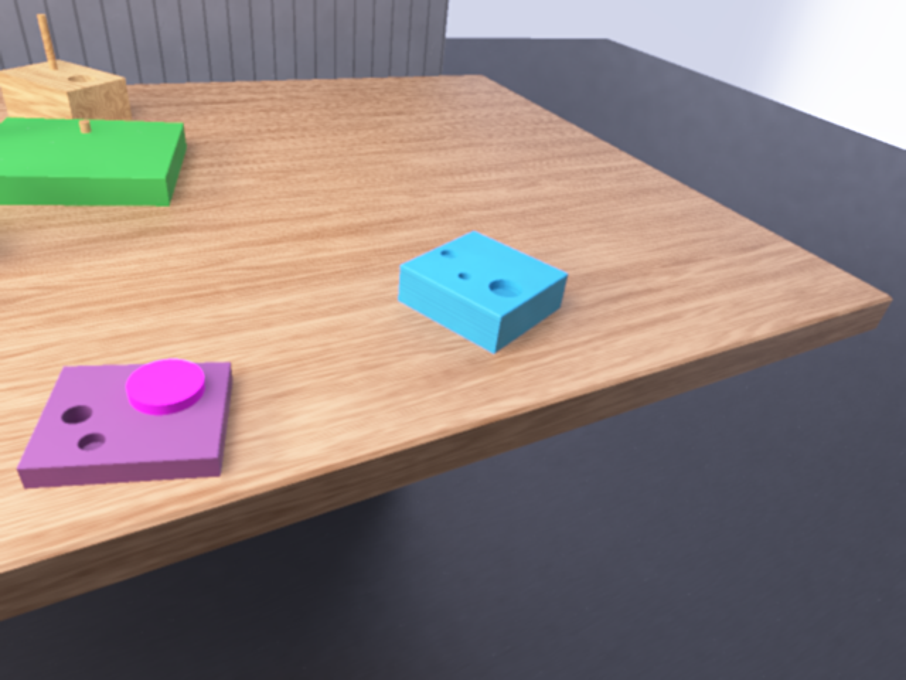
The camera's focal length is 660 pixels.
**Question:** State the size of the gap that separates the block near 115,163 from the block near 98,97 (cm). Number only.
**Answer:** 1.9

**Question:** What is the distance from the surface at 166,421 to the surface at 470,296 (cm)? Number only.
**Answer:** 16.9

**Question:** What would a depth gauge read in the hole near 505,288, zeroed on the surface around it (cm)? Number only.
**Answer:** 0.7

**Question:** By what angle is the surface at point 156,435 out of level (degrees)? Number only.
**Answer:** 0

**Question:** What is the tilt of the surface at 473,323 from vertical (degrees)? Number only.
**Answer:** 0

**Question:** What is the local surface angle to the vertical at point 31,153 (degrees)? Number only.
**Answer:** 90

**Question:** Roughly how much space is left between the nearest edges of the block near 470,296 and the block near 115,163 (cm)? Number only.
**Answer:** 19.8

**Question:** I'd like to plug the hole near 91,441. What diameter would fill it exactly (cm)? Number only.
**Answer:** 1.1

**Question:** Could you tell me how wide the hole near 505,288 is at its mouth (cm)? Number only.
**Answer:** 2.0

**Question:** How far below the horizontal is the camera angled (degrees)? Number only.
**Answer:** 35

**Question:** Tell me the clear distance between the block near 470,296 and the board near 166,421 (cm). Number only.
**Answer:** 11.6

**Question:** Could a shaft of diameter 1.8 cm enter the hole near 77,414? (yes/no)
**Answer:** no

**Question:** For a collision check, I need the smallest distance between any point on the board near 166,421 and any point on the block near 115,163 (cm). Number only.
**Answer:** 20.0

